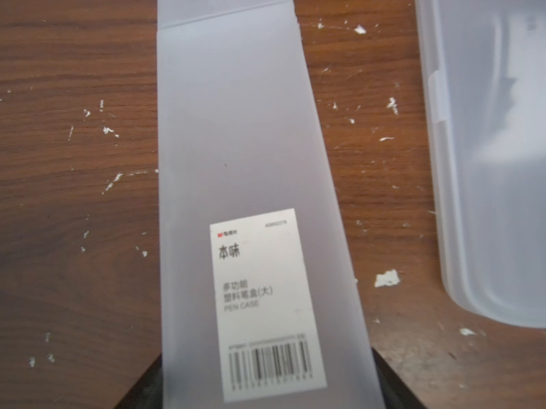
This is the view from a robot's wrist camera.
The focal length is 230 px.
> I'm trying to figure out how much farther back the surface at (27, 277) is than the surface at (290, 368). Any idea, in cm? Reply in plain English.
by 6.5cm
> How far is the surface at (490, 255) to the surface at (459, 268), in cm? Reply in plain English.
Looks like 1.9cm.
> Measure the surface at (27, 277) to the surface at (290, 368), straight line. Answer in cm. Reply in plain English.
Roughly 16.1cm.
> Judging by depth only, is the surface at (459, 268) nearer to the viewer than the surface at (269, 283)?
no
